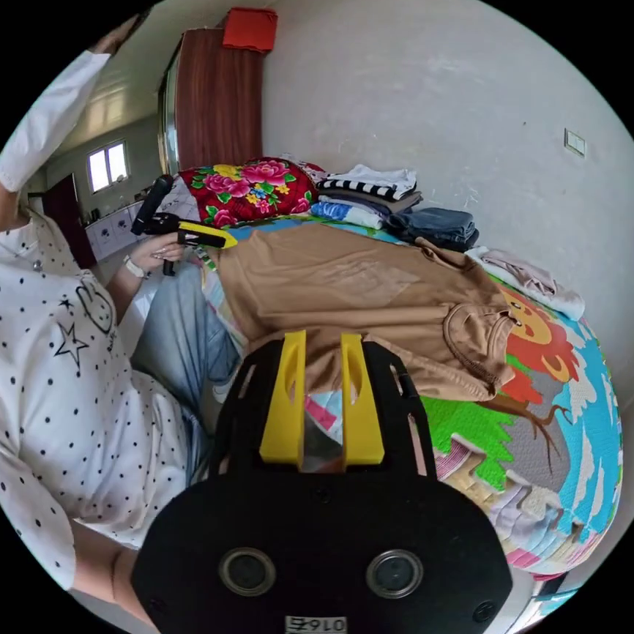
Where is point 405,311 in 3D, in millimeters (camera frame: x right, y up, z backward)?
(155, 12, -344)

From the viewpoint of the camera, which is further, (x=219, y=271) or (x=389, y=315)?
(x=219, y=271)

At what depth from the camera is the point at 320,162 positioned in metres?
1.22

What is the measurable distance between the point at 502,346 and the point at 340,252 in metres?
0.47

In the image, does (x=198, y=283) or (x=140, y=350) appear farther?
(x=198, y=283)

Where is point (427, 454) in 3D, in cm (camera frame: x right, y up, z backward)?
(3.7, -4.5, -5.3)

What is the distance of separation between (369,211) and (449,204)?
436 millimetres

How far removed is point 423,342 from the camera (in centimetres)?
28.7

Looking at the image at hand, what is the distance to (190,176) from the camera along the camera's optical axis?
86.1 cm

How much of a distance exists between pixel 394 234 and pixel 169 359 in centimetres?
91.6

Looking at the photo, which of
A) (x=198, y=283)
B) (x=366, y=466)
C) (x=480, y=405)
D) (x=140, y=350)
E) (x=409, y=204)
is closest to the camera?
(x=366, y=466)

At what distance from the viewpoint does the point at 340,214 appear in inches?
36.69

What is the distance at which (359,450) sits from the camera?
56mm

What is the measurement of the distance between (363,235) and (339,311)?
54.5cm

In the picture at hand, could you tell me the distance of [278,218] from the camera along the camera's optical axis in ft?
3.24

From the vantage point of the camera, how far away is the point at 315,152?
1.21 metres

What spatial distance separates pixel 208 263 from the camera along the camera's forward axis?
597 mm

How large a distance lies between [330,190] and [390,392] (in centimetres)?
107.7

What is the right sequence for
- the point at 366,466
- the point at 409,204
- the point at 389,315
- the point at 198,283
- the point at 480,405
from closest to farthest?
1. the point at 366,466
2. the point at 480,405
3. the point at 389,315
4. the point at 198,283
5. the point at 409,204

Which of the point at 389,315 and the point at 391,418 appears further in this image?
the point at 389,315

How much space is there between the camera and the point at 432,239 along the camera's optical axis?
0.70 m

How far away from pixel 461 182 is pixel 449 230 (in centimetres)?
42.6

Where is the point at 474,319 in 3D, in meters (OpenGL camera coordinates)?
(0.293, 0.001, -0.319)
